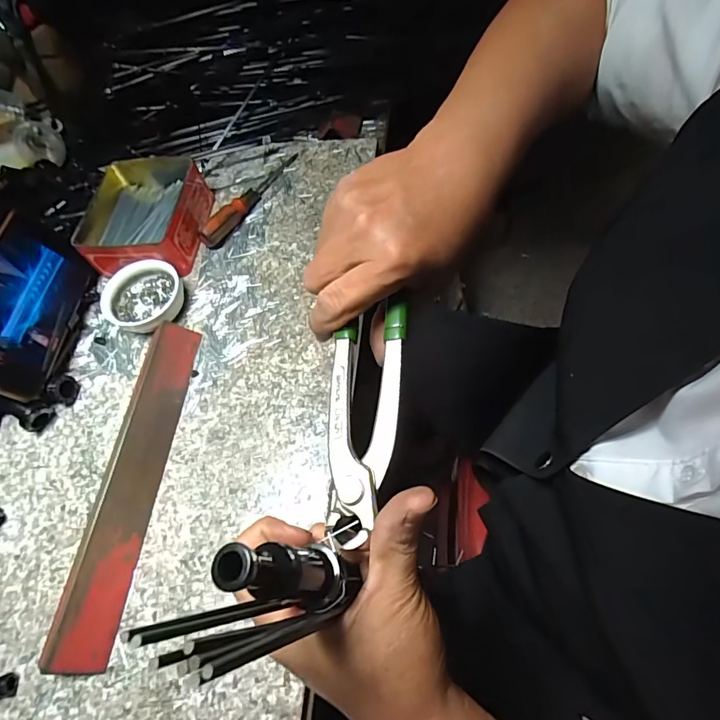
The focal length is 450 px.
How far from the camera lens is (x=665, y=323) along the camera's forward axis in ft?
0.80

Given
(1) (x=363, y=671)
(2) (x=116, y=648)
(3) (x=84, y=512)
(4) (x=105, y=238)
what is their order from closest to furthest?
(1) (x=363, y=671), (2) (x=116, y=648), (3) (x=84, y=512), (4) (x=105, y=238)

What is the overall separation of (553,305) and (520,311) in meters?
0.10

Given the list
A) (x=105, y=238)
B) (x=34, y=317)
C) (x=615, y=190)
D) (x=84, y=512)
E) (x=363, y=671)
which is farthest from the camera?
(x=615, y=190)

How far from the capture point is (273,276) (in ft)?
1.46

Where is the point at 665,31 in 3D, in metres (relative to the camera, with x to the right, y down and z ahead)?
(0.166, -0.178, 0.242)

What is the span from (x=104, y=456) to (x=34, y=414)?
7.1 cm

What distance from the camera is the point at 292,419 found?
1.202ft

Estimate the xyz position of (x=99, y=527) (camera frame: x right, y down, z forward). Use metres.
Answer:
(-0.185, 0.120, 0.325)

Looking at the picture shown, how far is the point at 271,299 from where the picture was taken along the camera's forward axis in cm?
43.2

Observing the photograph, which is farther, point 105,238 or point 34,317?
point 105,238

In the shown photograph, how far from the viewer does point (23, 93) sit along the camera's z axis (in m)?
0.60

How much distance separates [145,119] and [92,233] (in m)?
0.16

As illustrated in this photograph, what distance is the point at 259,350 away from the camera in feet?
1.33

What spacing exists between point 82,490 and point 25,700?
0.451 ft

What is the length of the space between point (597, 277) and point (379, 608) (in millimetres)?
212

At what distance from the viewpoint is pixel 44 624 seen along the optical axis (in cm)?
32.3

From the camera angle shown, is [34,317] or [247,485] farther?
[34,317]

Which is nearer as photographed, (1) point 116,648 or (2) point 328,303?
(2) point 328,303

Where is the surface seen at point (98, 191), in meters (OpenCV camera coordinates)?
(-0.278, -0.179, 0.490)

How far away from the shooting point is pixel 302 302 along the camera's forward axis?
0.42 meters

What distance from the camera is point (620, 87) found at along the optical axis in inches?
10.99

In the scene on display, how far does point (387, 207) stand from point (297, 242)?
255mm
